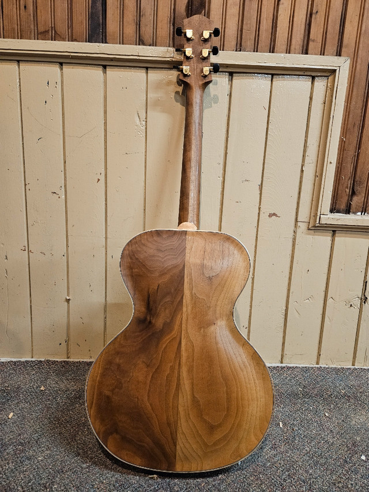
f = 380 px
Q: Estimate the camera's range to the acoustic guitar at column 183, row 327. A rough figure will do. Tell me briefly.
A: The camera is 31 inches from the acoustic guitar at column 183, row 327.
Q: Quick one: depth of the guitar headstock at column 198, row 51? A rough figure will do. Tell me briefly.
A: 38 inches from the camera.
Q: Where along the depth axis is the guitar neck at column 193, row 110, counting from the camera? A rough figure will do. Tell me briefly.
A: I'd estimate 38 inches.
Q: Could you estimate how far the point at column 352, row 400 is from the camera? A rough figure will do. Tell me briefly.
A: The depth is 40 inches.
Q: How far from the camera would you say the vertical wood plank at column 45, row 205 is? A rough figure will do. Tell me briefly.
A: Around 42 inches.
